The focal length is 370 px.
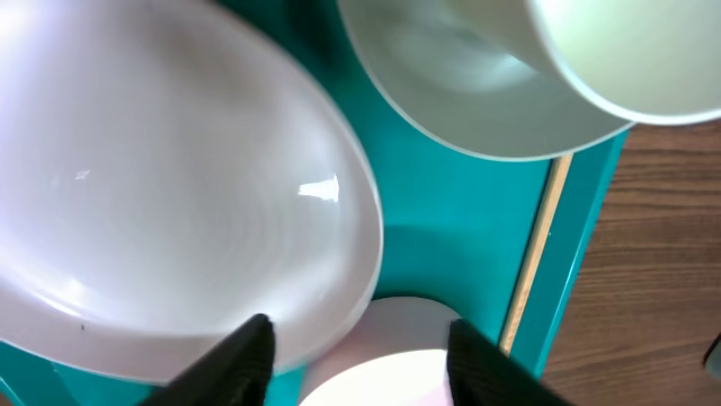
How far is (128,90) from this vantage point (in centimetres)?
12.9

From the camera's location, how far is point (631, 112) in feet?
0.21

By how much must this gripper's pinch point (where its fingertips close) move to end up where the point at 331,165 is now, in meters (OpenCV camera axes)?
(-0.011, -0.049, 0.049)

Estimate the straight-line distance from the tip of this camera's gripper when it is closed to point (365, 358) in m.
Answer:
0.07

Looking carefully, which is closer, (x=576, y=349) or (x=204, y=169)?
(x=204, y=169)

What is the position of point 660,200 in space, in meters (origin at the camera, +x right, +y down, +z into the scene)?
(0.162, -0.002, 0.197)

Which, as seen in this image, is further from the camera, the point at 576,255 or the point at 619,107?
the point at 576,255

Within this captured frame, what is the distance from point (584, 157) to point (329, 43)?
0.403 ft

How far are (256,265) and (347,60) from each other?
0.326 ft

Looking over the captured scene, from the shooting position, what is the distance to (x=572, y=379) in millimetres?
276

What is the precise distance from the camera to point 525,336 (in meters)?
0.23

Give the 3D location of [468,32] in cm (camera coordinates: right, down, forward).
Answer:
(3.9, -6.3, 13.4)

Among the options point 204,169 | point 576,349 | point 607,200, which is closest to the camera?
point 204,169

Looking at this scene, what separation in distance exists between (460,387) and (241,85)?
0.12 m

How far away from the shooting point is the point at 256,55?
0.401 feet

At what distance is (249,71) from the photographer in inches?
4.95

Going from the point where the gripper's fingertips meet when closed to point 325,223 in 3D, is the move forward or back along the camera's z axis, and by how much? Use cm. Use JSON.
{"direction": "forward", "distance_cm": 6.4}

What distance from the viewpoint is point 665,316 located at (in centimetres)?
25.0

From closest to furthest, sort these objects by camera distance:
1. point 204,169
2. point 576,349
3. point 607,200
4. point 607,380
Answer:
point 204,169 → point 607,200 → point 576,349 → point 607,380

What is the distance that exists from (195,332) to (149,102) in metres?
0.12

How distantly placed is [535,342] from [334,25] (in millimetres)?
211

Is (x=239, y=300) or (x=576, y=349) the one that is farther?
(x=576, y=349)

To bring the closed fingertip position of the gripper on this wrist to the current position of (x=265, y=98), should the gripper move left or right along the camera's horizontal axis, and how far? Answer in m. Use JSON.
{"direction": "left", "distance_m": 0.034}

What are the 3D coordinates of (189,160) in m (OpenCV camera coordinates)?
(-0.068, -0.017, 0.144)

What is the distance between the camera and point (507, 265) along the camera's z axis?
20.3cm

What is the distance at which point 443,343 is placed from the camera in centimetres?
16.4

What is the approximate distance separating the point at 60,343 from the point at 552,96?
0.24 m
